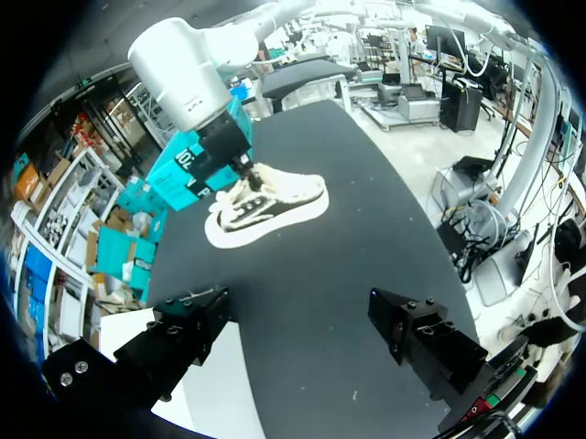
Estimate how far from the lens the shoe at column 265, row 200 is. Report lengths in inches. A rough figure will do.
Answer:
12 inches
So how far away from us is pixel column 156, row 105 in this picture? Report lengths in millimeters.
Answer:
2543 millimeters
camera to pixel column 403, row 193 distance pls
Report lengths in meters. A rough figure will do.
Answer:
0.34 meters
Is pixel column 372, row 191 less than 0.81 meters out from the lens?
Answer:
yes
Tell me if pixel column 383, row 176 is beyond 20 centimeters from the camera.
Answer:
yes
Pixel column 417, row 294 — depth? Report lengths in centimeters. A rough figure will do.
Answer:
24 centimeters
